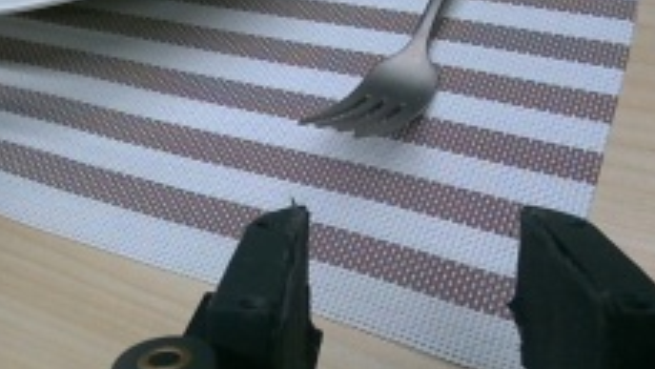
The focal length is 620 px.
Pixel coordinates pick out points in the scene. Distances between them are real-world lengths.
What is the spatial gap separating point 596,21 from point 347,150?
9.4cm

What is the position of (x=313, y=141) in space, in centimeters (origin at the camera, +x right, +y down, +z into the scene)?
(-0.4, -1.3, 19.3)

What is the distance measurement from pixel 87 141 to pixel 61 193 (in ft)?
0.069

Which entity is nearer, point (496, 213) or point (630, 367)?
point (630, 367)

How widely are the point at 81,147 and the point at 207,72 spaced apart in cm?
4.9

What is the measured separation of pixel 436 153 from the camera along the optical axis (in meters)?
0.181

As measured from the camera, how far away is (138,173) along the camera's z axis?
0.649 feet

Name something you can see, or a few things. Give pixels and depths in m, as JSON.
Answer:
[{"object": "fork", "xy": [427, 30], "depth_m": 0.208}]

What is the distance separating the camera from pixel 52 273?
0.181m

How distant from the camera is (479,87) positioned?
7.63 inches

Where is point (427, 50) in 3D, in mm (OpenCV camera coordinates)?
(33, -44, 207)

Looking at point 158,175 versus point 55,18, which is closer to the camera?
point 158,175

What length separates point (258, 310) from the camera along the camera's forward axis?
0.234 feet

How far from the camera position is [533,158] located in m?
0.174

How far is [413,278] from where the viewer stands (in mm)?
159

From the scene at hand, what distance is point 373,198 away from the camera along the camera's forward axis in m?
0.176

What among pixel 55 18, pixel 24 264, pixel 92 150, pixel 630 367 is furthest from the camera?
pixel 55 18

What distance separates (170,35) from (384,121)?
95mm
